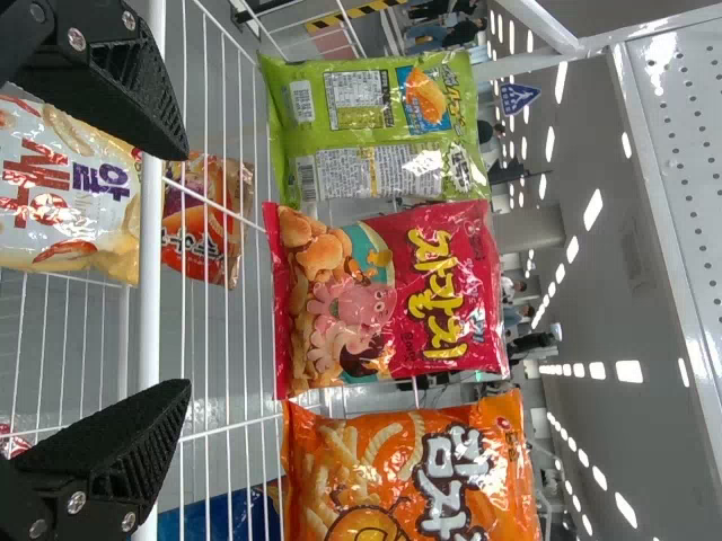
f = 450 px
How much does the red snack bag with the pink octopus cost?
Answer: I can't tell its price from the photo.
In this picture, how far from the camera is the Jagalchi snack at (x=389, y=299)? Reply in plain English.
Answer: The camera is 40.1cm from the Jagalchi snack at (x=389, y=299).
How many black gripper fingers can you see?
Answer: There are two black gripper fingers.
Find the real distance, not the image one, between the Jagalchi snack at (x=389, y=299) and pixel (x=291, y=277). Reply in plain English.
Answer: Looks like 8.9cm.
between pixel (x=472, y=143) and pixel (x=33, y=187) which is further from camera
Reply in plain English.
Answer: Pixel (x=472, y=143) lies farther out.
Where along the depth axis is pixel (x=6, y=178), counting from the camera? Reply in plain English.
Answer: Roughly 37.7cm.
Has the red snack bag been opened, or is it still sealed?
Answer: Still sealed
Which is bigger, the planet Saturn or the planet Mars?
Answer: Saturn
